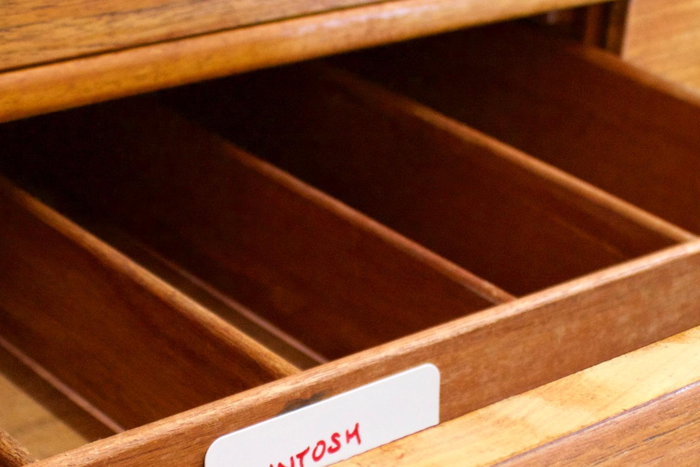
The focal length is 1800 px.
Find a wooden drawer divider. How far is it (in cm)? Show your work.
Pixel: (246, 225)
Opposite edges: (7, 130), (502, 302)
Size in the image = √((502 - 7)² + (302 - 130)²) = 524 px
Actual size ≈ 21.4 cm
Distance from the camera = focal length · actual size / size in the image = 1800 · 21.4 / 524 = 73.5 cm
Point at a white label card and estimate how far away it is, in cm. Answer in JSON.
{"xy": [319, 434], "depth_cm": 54.7}
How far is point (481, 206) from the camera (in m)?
0.738
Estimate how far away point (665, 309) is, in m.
0.625
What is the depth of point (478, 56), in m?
0.823
